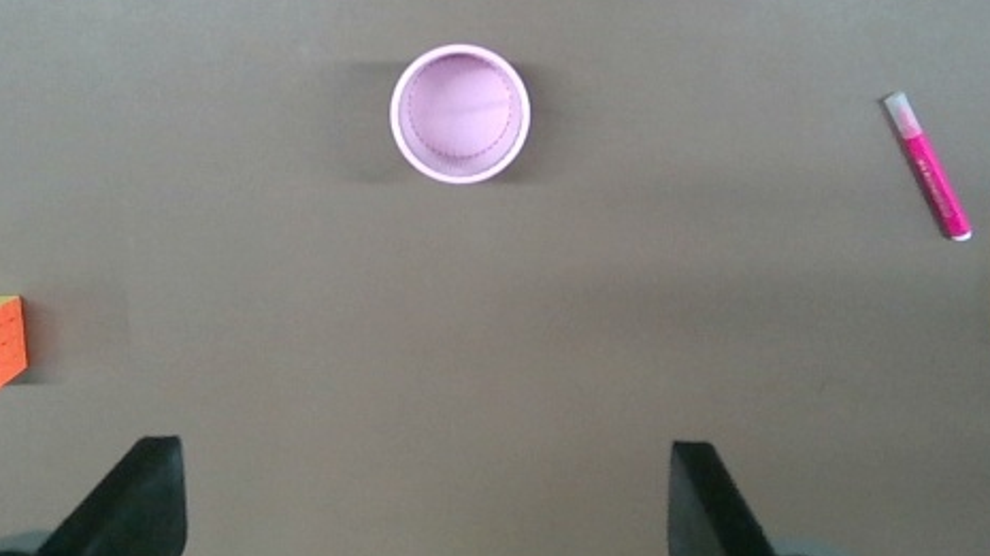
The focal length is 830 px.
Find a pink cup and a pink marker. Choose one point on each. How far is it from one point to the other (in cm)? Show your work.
Pink cup: pixel (463, 113), depth ≈ 62.5 cm
Pink marker: pixel (925, 167), depth ≈ 64.7 cm
Offset across the image ≈ 36.6 cm
Depth offset = 64.7 − 62.5 = 2.2 cm
Total distance = √(offset across the image² + depth offset²) = √(36.6² + 2.2²) = 36.7 cm
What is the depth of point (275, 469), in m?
0.669
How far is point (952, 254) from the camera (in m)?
0.661
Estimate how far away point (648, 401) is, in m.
0.669
